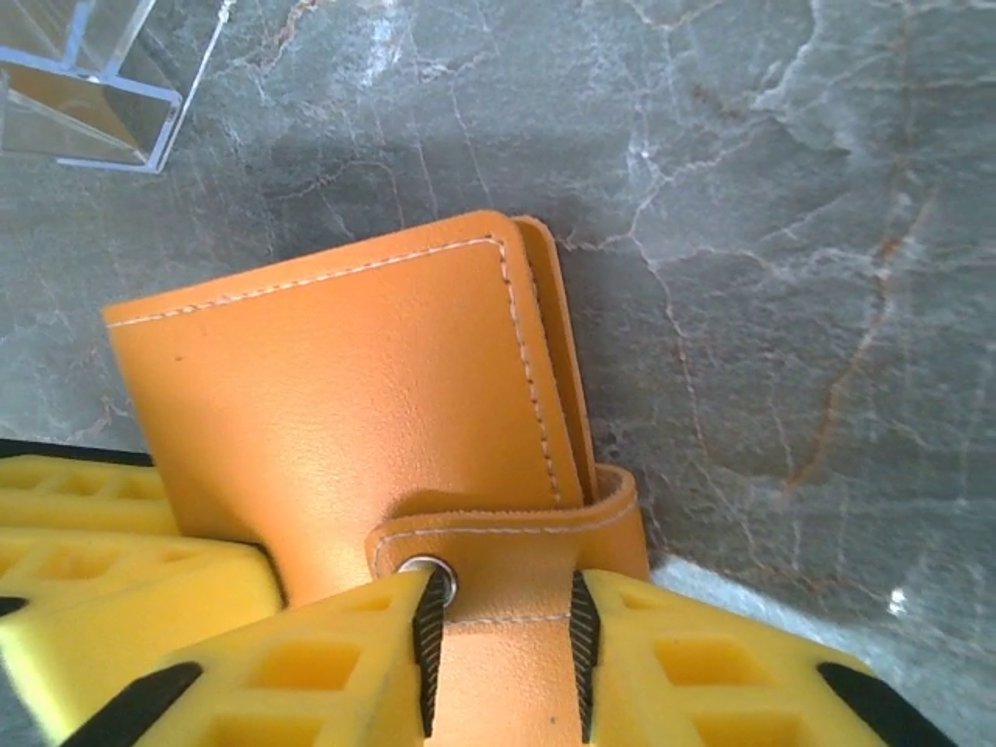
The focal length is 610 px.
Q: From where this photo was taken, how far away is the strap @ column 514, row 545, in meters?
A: 0.091 m
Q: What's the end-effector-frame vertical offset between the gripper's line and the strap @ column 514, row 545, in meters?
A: Up by 0.009 m
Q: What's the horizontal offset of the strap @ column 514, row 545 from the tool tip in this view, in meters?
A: Right by 0.001 m
